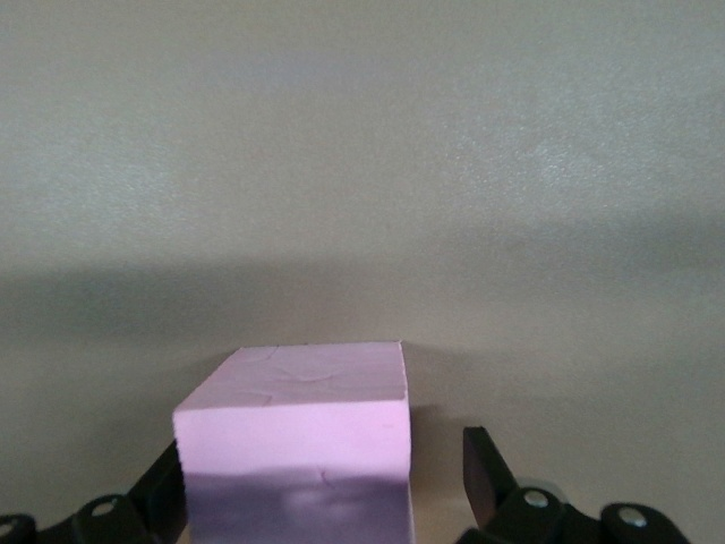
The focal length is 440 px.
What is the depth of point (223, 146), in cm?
16.5
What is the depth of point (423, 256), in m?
0.169
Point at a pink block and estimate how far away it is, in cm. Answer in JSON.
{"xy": [292, 436], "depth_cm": 11.5}
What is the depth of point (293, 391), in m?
0.124
